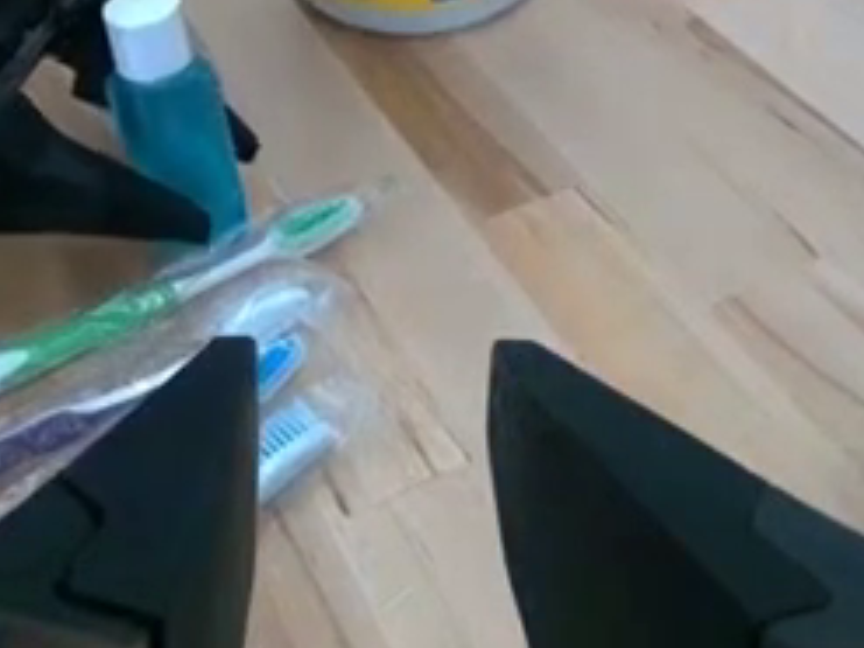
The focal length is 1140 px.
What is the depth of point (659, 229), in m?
0.365
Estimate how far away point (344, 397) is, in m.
0.331
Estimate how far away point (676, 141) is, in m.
0.392
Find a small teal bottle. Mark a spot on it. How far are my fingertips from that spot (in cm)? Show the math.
Where the fingertips would meet: at (377, 384), depth ≈ 10.9 cm
Small teal bottle: at (169, 110), depth ≈ 33.7 cm
Forward = object depth − fingertip depth = 33.7 − 10.9 = 22.8 cm
Right of the fingertips ≈ -3.9 cm
Down from the fingertips ≈ -4.2 cm
Straight-line distance = √(forward² + right² + down²) = √(22.8² + (-3.9)² + (-4.2)²) = 23.5 cm
